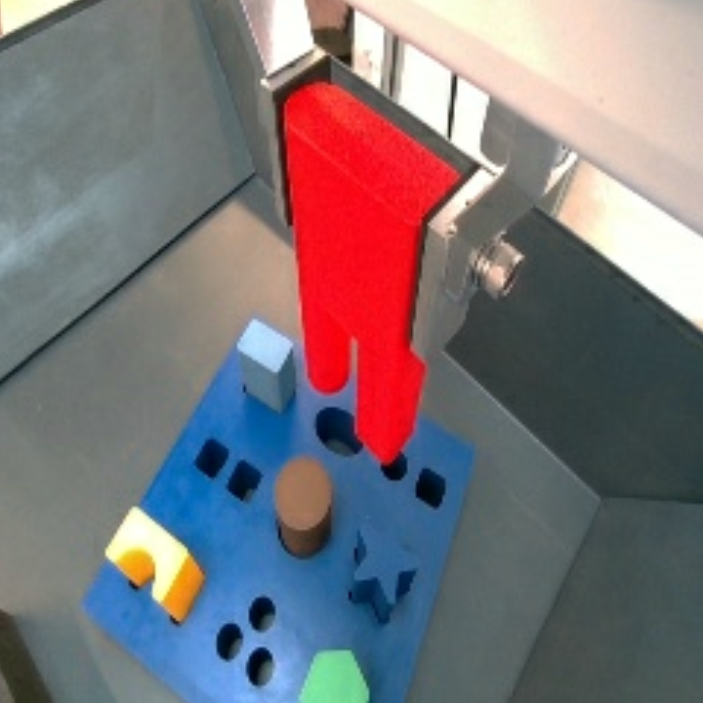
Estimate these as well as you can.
Prompt: What's the depth to the spot at pixel <572, 350> (cm)?
Response: 40.1 cm from the camera.

Prompt: How far is the spot at pixel <95, 16> from where the picture was taken (cm)?
Response: Around 49.3 cm.

Prompt: How far would I have to move to get from the spot at pixel <95, 16> to the spot at pixel <112, 452> in a straight line (cm)?
Response: I'd say 36.1 cm.

Prompt: Give the depth of the spot at pixel <54, 575> relative to the camera. Measure in cm.
Response: Around 38.1 cm.

